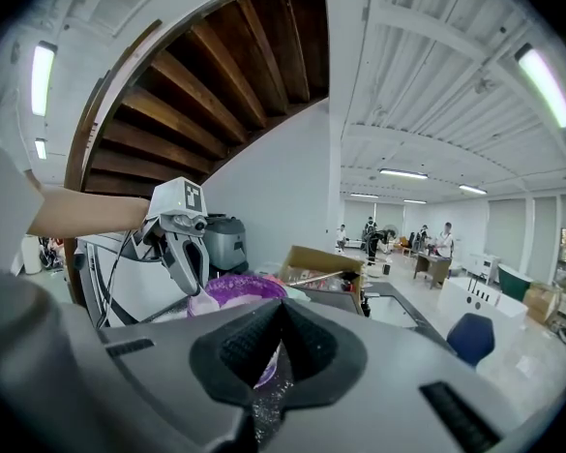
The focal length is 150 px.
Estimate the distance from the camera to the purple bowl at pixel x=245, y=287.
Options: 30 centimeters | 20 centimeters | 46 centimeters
30 centimeters
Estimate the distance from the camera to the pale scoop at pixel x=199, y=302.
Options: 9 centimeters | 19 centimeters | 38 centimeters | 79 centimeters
19 centimeters
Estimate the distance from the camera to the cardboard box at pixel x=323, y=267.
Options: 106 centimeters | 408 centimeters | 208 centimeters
106 centimeters
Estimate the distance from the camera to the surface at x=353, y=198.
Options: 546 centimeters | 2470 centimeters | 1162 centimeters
546 centimeters
